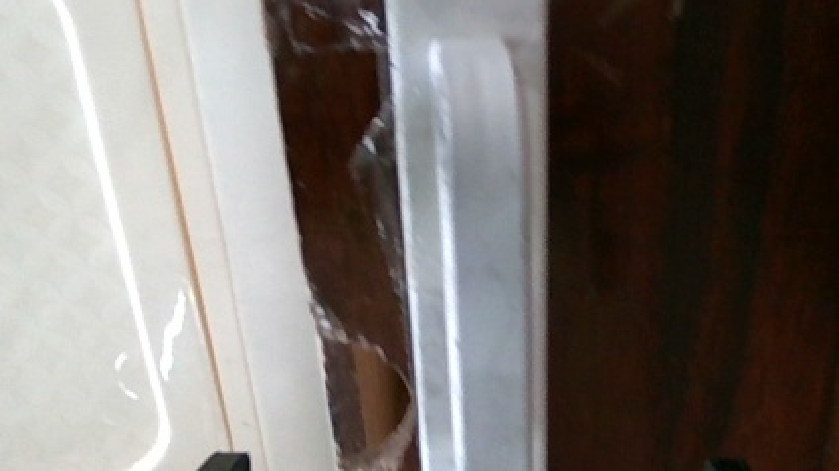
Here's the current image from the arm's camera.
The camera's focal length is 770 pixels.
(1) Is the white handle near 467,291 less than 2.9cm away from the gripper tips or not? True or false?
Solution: False.
